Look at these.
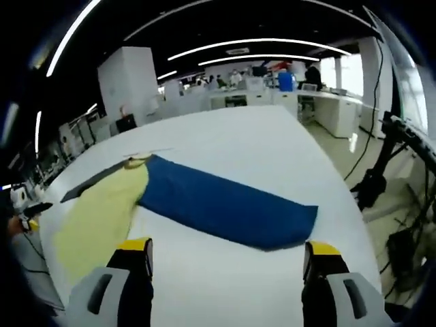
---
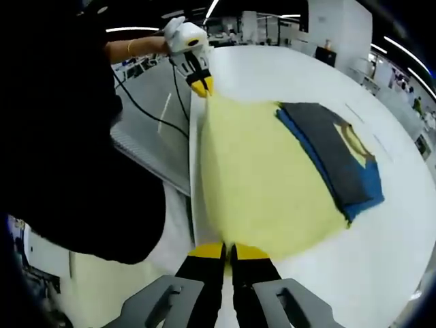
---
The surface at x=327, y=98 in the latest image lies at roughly 37.9 centimetres from the camera.
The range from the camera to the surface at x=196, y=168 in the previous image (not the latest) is 33.9 centimetres.
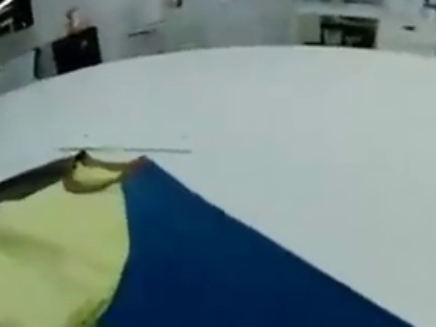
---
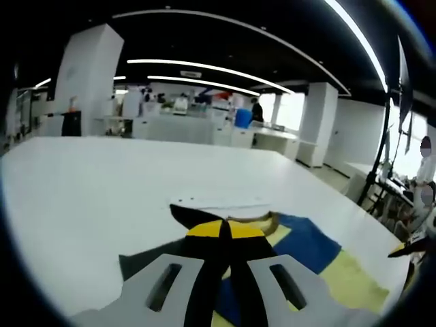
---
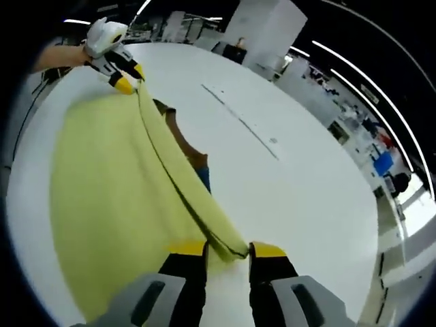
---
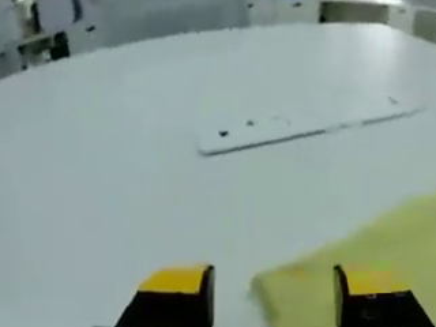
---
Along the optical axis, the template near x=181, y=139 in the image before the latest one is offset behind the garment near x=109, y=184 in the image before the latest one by 7.1 centimetres.
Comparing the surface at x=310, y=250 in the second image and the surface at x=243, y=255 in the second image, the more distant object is the surface at x=310, y=250 in the second image.
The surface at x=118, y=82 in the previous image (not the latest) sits 18.0 centimetres from the camera.
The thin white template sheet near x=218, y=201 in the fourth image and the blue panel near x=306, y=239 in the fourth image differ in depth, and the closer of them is the blue panel.
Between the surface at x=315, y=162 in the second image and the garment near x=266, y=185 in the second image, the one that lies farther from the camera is the surface at x=315, y=162 in the second image.
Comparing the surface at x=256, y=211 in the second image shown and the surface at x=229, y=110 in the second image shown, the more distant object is the surface at x=229, y=110 in the second image shown.
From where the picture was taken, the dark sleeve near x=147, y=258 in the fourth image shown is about 17.2 centimetres away.
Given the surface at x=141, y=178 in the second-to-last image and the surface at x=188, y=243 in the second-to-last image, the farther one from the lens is the surface at x=141, y=178 in the second-to-last image.
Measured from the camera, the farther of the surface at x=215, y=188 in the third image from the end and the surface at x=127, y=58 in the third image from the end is the surface at x=127, y=58 in the third image from the end.
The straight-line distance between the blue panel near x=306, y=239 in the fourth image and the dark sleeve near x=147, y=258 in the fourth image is 33.7 centimetres.
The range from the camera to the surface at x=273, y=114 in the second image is 31.1 centimetres.
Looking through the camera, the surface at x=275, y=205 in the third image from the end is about 40.2 centimetres away.
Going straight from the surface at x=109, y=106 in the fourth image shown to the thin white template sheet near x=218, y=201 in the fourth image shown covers 240.6 centimetres.
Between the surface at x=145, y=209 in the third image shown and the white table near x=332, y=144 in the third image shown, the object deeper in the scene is the white table near x=332, y=144 in the third image shown.
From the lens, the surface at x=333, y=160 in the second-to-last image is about 38.3 centimetres away.
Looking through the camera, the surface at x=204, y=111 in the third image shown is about 51.7 centimetres away.
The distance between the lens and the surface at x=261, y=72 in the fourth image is 431.7 centimetres.
